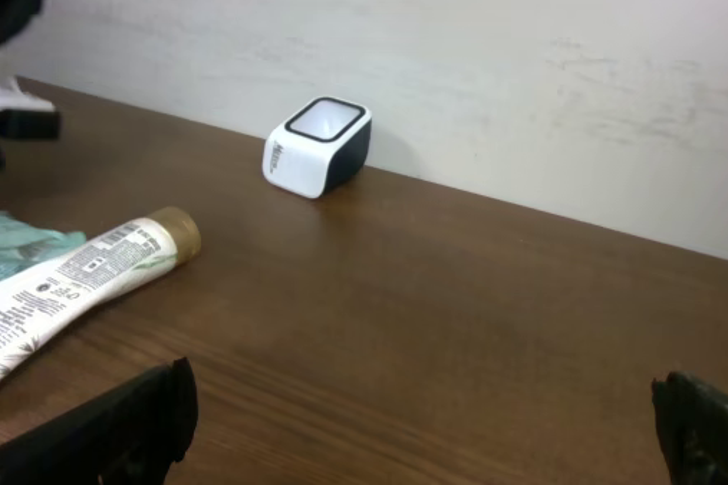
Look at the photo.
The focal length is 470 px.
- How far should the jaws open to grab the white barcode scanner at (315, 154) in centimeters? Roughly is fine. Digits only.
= 12
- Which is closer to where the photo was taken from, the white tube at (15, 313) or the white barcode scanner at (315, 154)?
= white tube
